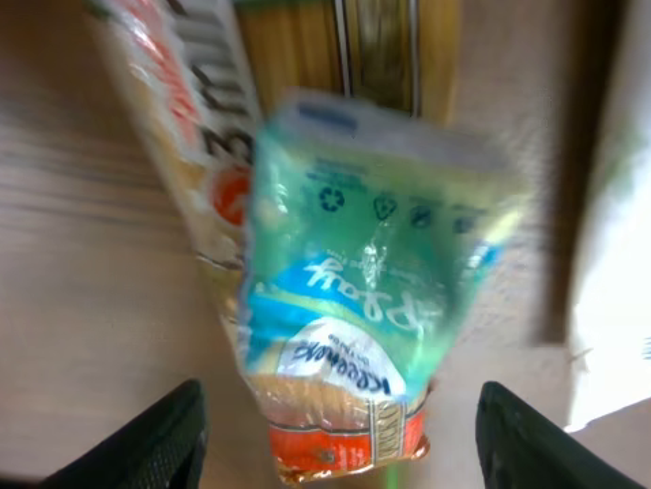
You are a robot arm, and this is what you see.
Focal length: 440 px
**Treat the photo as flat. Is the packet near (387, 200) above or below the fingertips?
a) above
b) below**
a)

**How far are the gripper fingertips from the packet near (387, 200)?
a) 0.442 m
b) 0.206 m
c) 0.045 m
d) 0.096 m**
c)

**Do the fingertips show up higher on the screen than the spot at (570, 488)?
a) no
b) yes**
b)

